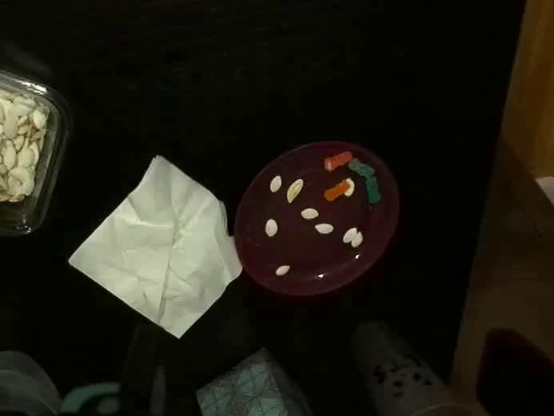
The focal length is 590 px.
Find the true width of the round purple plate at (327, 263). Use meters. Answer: 0.183 meters
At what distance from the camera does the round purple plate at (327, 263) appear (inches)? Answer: 26.5 inches
